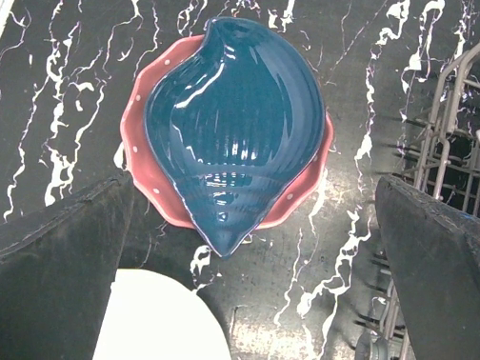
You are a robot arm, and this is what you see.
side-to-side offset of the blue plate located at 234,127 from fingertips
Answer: 1.9 cm to the left
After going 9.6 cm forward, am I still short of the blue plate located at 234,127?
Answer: yes
